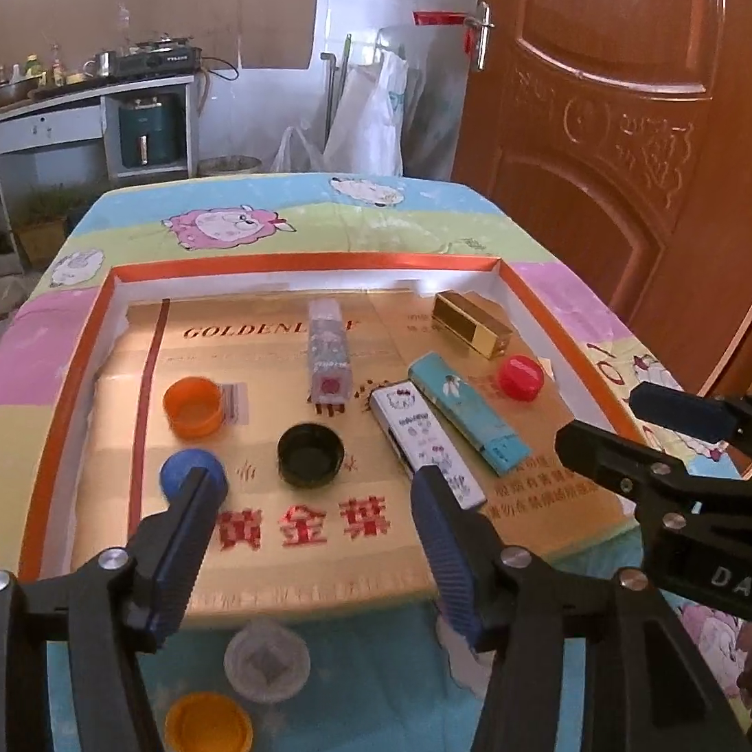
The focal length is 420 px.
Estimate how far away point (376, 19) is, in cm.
152.1
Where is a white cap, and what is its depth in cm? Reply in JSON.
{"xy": [266, 662], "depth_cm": 12.7}
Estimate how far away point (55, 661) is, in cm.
11.2
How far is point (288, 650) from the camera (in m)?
0.127
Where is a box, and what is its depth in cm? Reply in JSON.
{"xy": [418, 439], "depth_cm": 19.5}
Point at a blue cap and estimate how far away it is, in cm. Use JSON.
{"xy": [174, 463], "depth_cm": 17.4}
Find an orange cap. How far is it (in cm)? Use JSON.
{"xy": [193, 399], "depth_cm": 20.2}
